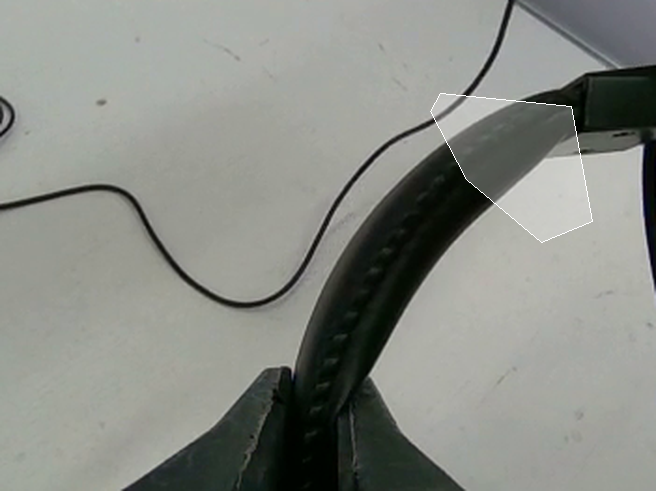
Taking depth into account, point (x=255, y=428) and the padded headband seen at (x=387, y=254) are four centimetres apart.
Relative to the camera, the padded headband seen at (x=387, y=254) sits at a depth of thirteen centimetres.
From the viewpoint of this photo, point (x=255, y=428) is eleven centimetres away.
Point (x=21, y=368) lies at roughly thirty-nine centimetres from the camera.
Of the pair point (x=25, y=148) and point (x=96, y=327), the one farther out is point (x=25, y=148).
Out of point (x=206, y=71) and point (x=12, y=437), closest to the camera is point (x=12, y=437).
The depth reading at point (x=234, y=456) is ten centimetres.
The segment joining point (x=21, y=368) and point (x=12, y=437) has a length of four centimetres.
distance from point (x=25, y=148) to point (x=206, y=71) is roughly fifteen centimetres
